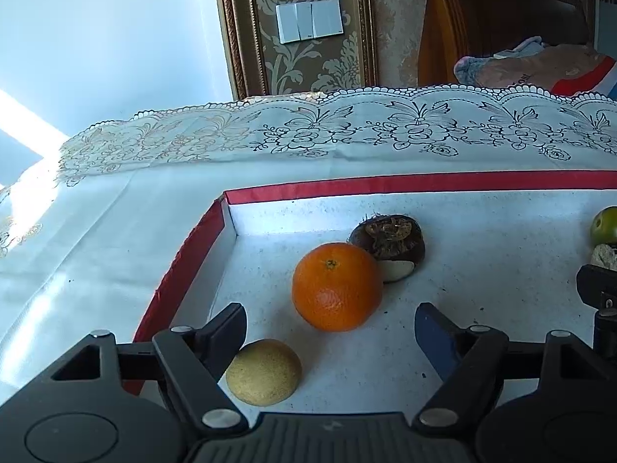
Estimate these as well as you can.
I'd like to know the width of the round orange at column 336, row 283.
approximately 42 mm
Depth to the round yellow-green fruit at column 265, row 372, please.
approximately 133 mm
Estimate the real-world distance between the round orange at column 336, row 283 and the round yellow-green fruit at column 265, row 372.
approximately 50 mm
